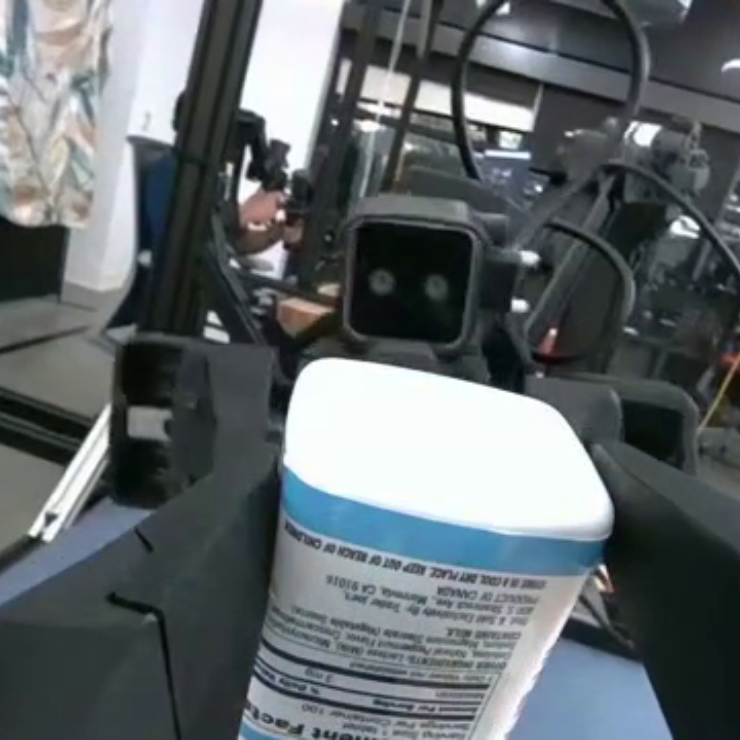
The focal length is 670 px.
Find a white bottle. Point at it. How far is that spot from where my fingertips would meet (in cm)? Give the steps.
Where the fingertips would meet: at (455, 482), depth ~ 10.9 cm
White bottle: at (447, 510), depth ~ 8.5 cm
Forward = object depth - fingertip depth = 8.5 - 10.9 = -2.4 cm
Right of the fingertips ~ -0.3 cm
Down from the fingertips ~ -0.1 cm
Distance = sqrt(forward**2 + right**2 + down**2) = sqrt((-2.4)**2 + (-0.3)**2 + (-0.1)**2) = 2.4 cm
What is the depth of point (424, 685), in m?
0.094
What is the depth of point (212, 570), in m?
0.073
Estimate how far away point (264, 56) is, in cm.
334.8
